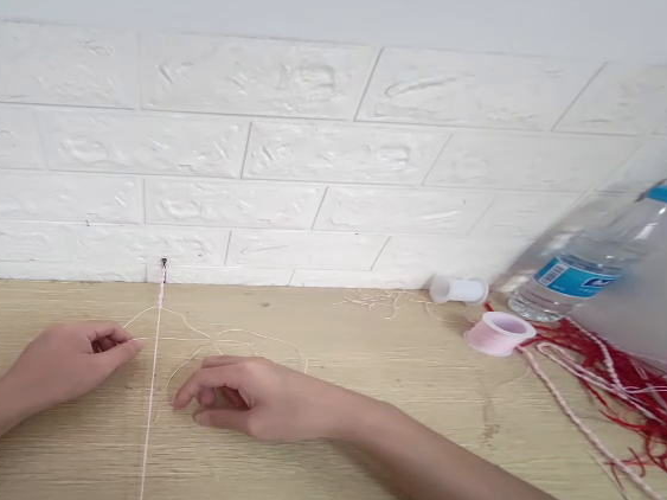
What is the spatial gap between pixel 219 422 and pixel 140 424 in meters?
0.069

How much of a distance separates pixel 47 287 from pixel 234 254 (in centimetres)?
25.4

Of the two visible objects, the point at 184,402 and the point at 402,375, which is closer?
the point at 184,402

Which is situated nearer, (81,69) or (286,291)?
(81,69)

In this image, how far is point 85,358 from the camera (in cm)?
25.0

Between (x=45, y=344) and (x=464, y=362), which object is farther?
(x=464, y=362)

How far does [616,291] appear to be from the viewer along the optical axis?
1.930ft

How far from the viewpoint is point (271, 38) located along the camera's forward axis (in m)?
0.325

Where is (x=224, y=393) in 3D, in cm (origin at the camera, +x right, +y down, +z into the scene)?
(-9.6, 17.6, 32.1)

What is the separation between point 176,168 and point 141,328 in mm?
235

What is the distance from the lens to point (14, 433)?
8.67 inches

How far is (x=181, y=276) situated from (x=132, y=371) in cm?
19.1

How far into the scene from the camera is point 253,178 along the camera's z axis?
40.4 cm

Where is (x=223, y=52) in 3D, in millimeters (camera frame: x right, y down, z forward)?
(-90, -212, 316)

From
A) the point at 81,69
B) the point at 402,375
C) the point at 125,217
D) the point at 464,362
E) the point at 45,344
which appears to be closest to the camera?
the point at 45,344

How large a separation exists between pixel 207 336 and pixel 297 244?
18.9cm

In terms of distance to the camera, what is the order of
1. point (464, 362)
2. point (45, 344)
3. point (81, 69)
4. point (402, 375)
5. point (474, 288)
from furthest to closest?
1. point (474, 288)
2. point (464, 362)
3. point (402, 375)
4. point (81, 69)
5. point (45, 344)

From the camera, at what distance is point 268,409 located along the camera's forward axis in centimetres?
26.3

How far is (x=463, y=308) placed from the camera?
58.8 centimetres

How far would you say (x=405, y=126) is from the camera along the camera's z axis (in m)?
0.425

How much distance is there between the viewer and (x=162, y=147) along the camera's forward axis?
34.8 centimetres

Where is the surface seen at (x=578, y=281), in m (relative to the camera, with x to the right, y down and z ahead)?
(0.270, 0.055, 0.566)

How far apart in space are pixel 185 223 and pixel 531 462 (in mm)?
438
